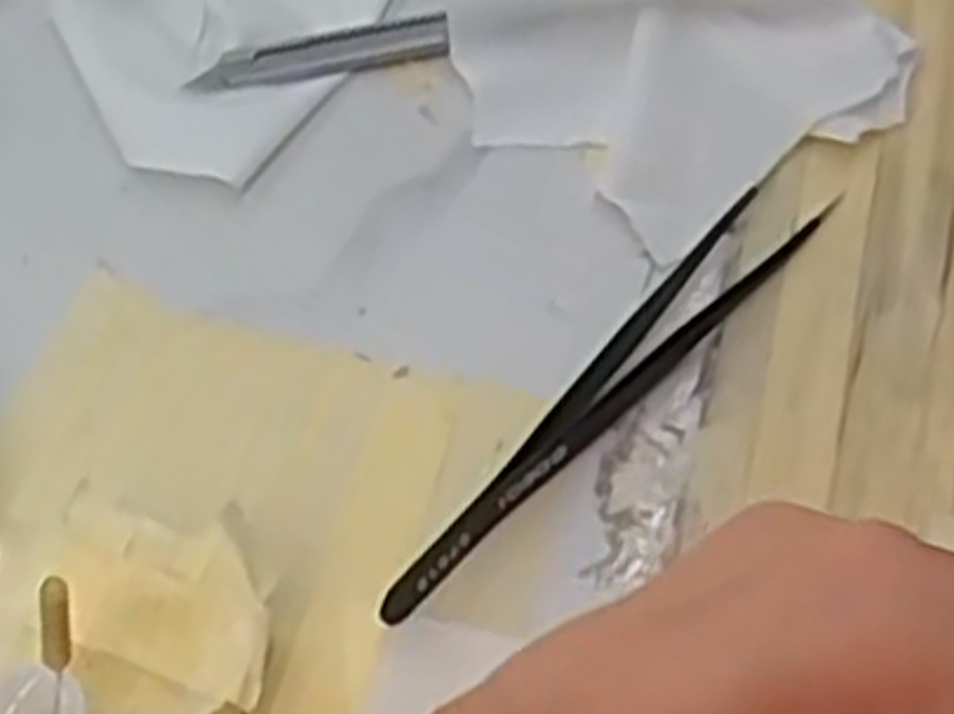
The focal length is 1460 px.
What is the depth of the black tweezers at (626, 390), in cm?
28.3
